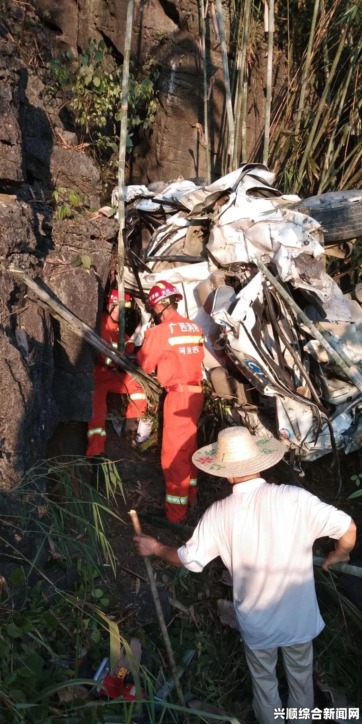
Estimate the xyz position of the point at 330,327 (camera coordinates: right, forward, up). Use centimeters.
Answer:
(123, 439, 28)

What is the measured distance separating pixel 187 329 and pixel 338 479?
177 cm

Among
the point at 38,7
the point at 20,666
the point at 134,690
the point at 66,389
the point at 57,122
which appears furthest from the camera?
the point at 38,7

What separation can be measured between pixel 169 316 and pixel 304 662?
285cm

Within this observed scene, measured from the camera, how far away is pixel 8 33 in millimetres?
4484

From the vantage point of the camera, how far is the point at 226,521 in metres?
2.71

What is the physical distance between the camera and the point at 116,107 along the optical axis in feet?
21.2

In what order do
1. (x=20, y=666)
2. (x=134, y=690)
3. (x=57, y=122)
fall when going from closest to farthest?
1. (x=20, y=666)
2. (x=134, y=690)
3. (x=57, y=122)

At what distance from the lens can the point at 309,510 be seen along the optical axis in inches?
102

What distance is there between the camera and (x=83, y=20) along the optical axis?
6980 mm

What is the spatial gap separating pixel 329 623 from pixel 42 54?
5.99 m

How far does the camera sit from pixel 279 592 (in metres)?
2.66

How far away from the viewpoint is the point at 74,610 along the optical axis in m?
2.96

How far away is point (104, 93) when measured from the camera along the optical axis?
20.4 ft

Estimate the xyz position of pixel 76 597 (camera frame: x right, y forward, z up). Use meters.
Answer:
(-0.58, 2.98, -1.31)

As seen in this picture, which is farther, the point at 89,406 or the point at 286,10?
the point at 286,10

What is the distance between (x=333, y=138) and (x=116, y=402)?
4.18 m

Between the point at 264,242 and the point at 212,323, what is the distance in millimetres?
1002

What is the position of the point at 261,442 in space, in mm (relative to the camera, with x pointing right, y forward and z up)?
(449, 2984, -449)

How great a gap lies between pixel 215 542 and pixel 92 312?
2191 mm

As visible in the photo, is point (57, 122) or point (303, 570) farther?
point (57, 122)

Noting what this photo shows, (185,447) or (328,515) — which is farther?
(185,447)

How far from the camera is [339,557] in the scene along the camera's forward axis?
273 centimetres
